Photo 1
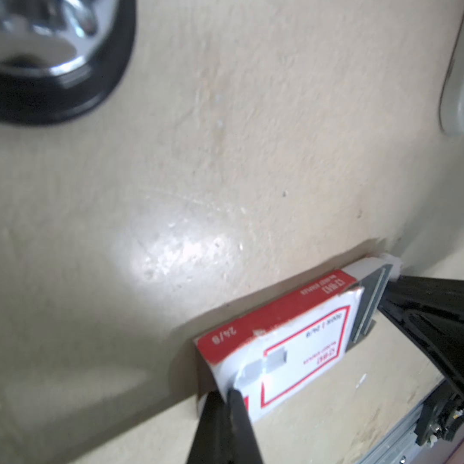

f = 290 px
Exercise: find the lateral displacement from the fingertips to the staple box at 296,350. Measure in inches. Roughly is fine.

In the left-right direction, the staple box at 296,350 is displaced from the claw by 1 inch to the right.

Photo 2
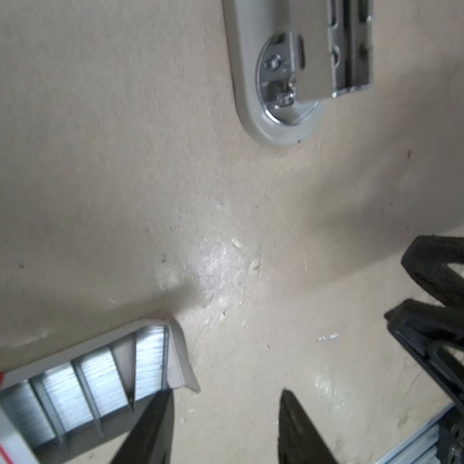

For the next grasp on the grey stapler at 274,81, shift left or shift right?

The side of the gripper that the grey stapler at 274,81 is on is the right.

